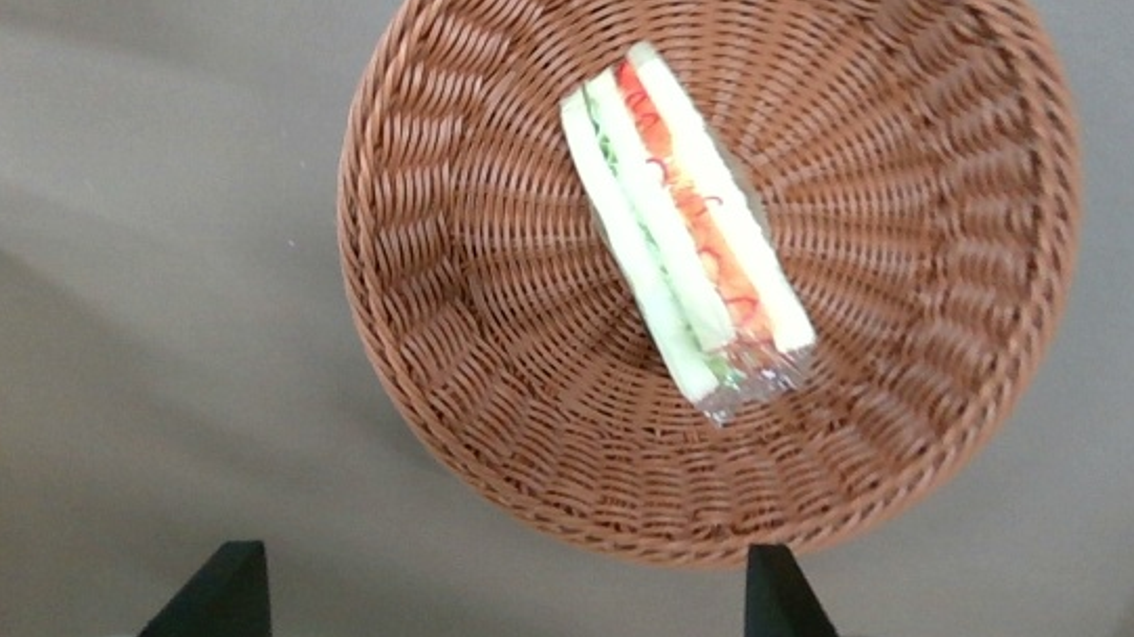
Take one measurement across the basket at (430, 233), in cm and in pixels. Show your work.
Actual span: about 29.3 cm
Edge pixels: (344, 275), (1075, 125)
Span in the image = sqrt((1075 - 344)^2 + (275 - 125)^2) = 746 px
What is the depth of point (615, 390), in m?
0.384
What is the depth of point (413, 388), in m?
0.349
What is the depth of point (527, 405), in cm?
38.5
